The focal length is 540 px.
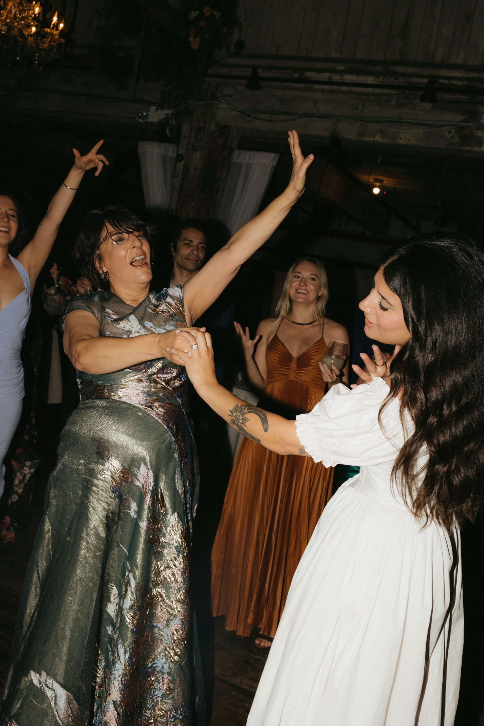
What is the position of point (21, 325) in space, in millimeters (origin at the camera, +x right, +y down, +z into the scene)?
(-1094, -188, 2676)

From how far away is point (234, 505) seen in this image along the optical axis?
9.57 ft

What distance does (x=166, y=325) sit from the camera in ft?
5.89

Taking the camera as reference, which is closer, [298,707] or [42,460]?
[298,707]

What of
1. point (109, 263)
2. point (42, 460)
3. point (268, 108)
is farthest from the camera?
point (268, 108)

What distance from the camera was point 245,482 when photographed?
2.89m

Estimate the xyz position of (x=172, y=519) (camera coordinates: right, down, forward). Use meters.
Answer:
(-0.22, 0.49, 1.68)

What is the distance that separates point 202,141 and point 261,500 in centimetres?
374

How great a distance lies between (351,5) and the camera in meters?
4.69

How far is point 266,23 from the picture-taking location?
195 inches

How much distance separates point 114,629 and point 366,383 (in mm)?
1092

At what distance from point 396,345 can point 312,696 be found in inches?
35.8

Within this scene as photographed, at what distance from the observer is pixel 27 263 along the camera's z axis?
2715 millimetres

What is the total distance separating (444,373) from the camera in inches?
49.0

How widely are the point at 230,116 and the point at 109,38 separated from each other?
1.68 metres

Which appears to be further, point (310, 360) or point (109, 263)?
point (310, 360)

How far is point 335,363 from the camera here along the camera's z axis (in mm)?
2588

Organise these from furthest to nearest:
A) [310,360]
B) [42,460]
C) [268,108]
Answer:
[268,108] > [42,460] > [310,360]

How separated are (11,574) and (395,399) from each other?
2583 millimetres

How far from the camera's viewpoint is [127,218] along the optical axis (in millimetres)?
1938

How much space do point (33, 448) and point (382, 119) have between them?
3.79 meters

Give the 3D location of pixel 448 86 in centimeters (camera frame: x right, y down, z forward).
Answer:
(169, -226, 442)

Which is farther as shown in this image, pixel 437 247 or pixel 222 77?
pixel 222 77
